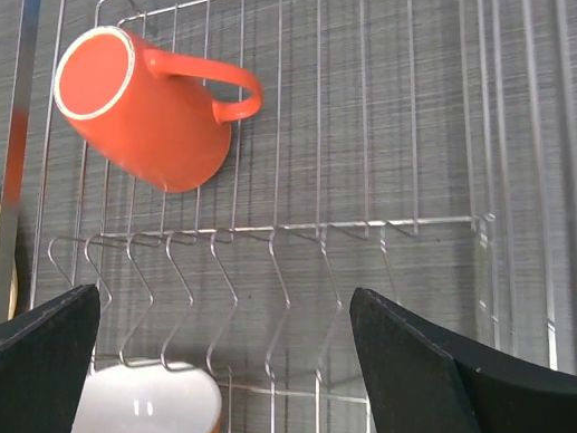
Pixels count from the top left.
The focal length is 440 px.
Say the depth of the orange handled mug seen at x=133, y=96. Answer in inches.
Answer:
9.2 in
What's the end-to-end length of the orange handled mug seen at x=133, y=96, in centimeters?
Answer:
12.0 cm
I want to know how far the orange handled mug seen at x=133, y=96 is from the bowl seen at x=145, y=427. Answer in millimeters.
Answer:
200 mm
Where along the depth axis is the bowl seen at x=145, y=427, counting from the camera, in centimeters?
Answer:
27.5 cm
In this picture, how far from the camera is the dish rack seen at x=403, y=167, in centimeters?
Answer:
29.6 cm
